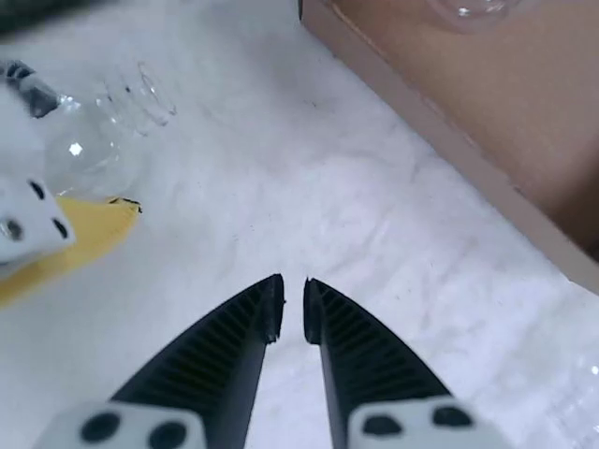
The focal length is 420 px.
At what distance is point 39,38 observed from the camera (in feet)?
0.497

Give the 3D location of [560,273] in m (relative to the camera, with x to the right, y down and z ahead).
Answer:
(0.108, 0.021, 0.182)

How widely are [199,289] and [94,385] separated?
65 millimetres

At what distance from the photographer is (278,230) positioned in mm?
171

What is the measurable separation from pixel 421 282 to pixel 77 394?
0.158m

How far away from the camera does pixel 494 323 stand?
185 mm

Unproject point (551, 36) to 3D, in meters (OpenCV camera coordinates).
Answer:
(0.093, -0.071, 0.161)

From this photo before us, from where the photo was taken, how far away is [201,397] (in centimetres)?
8.5

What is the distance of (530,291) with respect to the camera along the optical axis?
0.600ft

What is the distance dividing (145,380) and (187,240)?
8.8 centimetres

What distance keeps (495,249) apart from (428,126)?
0.063 m

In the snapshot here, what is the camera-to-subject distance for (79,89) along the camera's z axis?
156 mm

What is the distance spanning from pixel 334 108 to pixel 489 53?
6.2 cm

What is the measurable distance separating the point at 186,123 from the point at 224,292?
0.070 m

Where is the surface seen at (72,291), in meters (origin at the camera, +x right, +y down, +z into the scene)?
(-0.097, 0.027, 0.174)

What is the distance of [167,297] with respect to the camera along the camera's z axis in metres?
0.176

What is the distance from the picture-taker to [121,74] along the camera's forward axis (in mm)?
156

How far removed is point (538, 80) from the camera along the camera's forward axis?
16.4 cm
